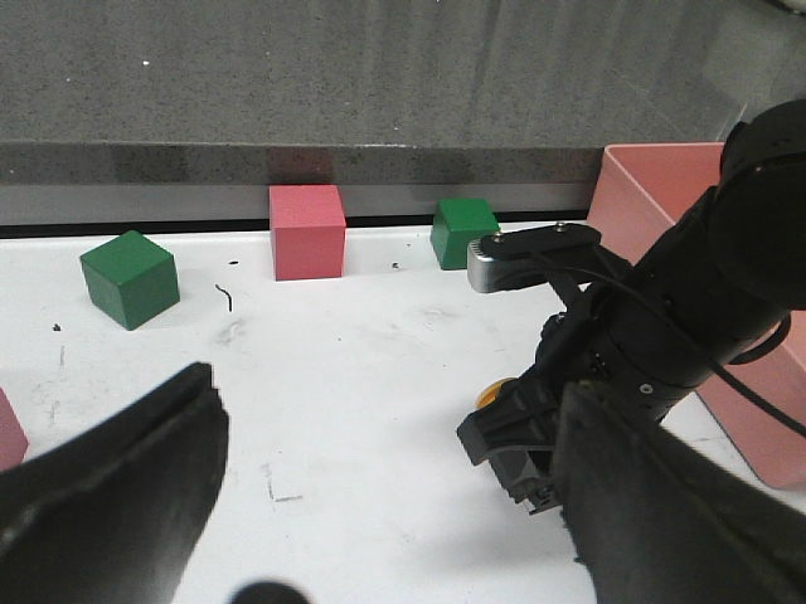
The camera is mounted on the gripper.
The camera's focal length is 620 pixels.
I need the width of the pink cube at [306, 213].
A. 5.9cm B. 35.5cm C. 10.7cm D. 19.5cm
A
How wide is the green cube at [130, 273], so I know how far to open the claw?
A. 6.9cm B. 3.6cm
A
How long is the pink cube at [306, 213] please?
A. 15.7cm B. 8.2cm
B
